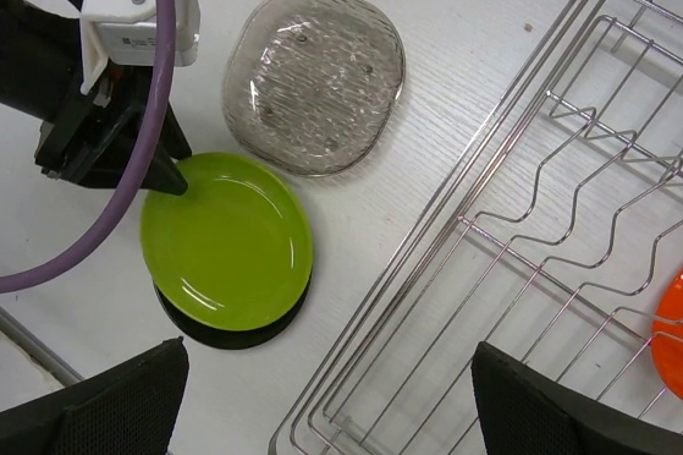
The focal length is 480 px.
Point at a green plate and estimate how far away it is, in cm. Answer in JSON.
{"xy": [227, 247], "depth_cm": 42.4}
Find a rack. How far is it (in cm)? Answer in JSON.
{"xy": [545, 251], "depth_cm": 37.3}
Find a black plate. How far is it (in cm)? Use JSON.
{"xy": [210, 336], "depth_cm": 42.3}
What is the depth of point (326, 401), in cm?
42.0
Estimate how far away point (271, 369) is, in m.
0.430
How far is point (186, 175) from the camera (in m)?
0.403
